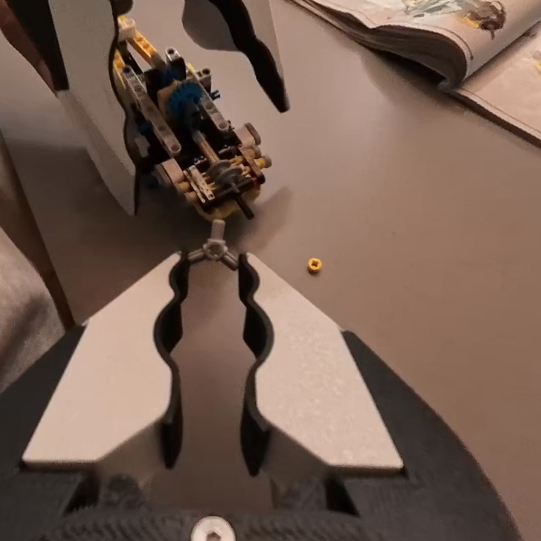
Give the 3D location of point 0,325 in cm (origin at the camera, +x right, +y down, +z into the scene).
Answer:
(-9.3, 1.9, 11.3)

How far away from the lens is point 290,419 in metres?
0.071

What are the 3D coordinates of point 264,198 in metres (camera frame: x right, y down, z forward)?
(-0.006, -0.047, 0.247)

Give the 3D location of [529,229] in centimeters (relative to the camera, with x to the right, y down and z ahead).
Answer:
(15.4, -2.4, 25.2)

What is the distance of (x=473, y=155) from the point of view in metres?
0.278

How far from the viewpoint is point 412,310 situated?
0.220m

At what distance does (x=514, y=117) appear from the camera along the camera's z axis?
0.962 ft

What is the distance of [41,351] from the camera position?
0.137 metres

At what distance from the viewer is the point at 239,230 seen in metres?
0.234

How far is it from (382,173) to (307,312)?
7.49 inches

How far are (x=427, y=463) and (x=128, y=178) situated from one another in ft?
0.527

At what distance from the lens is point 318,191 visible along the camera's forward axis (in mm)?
253

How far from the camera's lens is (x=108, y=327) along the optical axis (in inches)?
3.45

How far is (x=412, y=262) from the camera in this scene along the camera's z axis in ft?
0.768
